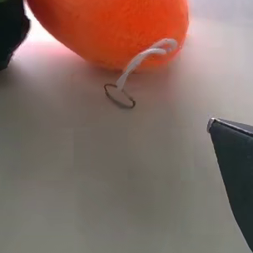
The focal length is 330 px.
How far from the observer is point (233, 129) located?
3.86 inches

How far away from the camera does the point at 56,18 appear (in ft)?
0.54

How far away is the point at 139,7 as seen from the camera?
0.509 ft

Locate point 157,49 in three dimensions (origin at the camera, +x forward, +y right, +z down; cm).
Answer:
(16.0, 1.5, -3.7)

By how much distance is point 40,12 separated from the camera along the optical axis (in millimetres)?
166

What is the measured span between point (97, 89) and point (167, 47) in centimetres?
4.0

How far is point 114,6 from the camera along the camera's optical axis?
6.08 inches

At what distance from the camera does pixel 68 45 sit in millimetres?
174

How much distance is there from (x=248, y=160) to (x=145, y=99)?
7.3cm

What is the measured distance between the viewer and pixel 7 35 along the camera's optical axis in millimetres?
155

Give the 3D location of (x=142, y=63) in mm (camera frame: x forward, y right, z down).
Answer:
(166, 8, -31)

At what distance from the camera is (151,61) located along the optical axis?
0.543 ft

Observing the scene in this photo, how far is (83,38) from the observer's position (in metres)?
0.16

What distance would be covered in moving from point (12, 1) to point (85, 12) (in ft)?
0.12

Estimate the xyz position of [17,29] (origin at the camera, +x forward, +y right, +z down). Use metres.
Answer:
(0.157, -0.054, -0.049)
